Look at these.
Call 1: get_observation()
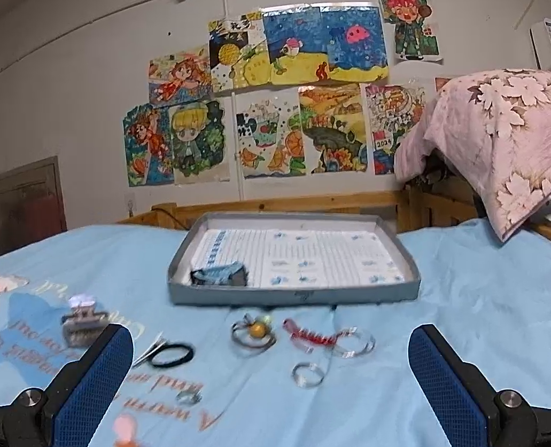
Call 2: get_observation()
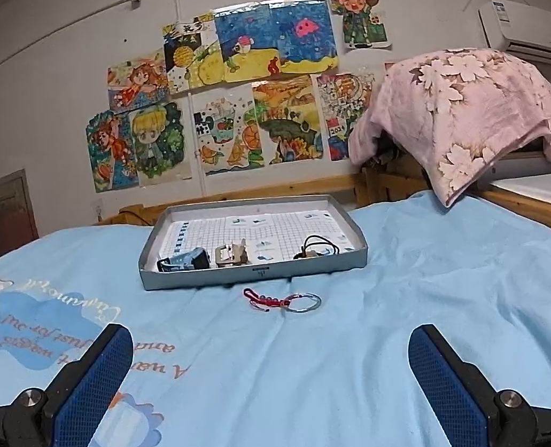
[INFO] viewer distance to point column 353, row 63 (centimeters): 128.2
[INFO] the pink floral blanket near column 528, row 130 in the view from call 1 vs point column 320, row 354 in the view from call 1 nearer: point column 320, row 354 in the view from call 1
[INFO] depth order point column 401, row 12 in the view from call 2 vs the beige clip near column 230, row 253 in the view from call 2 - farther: point column 401, row 12 in the view from call 2
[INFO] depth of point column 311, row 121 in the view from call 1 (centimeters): 128.9
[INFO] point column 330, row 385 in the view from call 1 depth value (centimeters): 25.8
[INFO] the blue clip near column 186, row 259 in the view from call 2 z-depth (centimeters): 46.8
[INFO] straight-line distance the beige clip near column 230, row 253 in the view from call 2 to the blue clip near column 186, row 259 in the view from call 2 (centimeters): 7.2
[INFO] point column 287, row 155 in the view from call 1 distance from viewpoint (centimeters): 132.7
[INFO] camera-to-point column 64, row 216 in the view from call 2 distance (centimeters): 144.5
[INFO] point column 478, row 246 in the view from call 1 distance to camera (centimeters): 48.0
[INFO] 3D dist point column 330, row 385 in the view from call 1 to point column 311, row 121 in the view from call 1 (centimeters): 117.6
